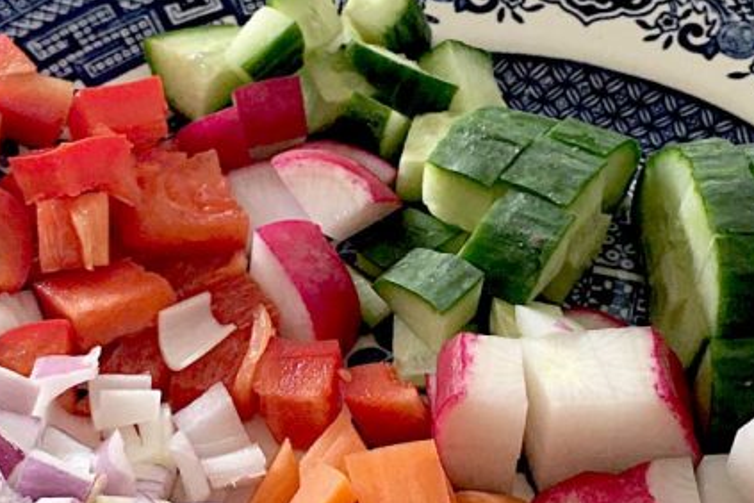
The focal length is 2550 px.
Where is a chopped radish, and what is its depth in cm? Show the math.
Position in the image: (605, 402)
Opposite edges: (528, 407), (687, 396)
Span in pixels = sqrt((687 - 528)^2 + (407 - 396)^2) = 159 px
Physical span ≈ 2.7 cm
Depth = focal length * physical span / span in pixels = 2550 * 2.7 / 159 = 43.3 cm
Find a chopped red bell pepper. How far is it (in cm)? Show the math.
Position in the image: (104, 300)
Opposite edges: (41, 304), (173, 298)
Span in pixels = sqrt((173 - 41)^2 + (304 - 298)^2) = 132 px
Physical span ≈ 2.4 cm
Depth = focal length * physical span / span in pixels = 2550 * 2.4 / 132 = 46.4 cm
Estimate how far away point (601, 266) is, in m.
0.471
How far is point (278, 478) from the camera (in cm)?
42.4
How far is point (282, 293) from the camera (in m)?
0.453
